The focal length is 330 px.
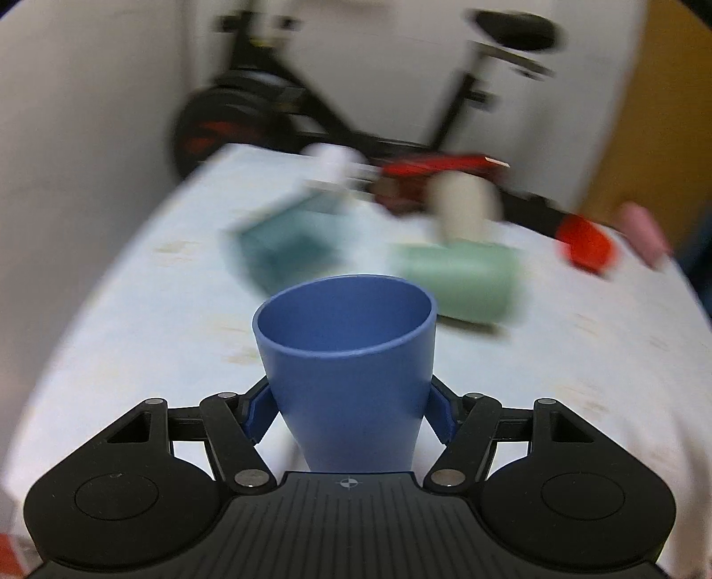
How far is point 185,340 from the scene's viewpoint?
0.248 metres

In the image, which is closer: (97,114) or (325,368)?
(325,368)

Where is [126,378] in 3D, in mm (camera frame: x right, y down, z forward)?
(-181, 62, 217)

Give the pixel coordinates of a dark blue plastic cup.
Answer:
(345, 356)

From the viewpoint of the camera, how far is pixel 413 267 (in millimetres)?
255

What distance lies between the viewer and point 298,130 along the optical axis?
759 mm

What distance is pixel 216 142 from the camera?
77.2 centimetres

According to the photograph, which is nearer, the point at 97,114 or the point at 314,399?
the point at 314,399

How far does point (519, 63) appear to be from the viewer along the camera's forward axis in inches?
20.93

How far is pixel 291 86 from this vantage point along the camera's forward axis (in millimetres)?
673

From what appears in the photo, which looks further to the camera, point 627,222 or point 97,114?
point 97,114

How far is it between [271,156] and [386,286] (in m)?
0.425

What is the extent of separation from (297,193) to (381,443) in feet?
1.164

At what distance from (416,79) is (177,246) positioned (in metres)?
0.860

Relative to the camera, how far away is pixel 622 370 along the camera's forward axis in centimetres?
26.2

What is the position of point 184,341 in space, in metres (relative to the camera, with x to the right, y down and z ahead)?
(-0.137, 0.033, 0.247)

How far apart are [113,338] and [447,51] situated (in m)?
1.021

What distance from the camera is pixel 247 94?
668 millimetres
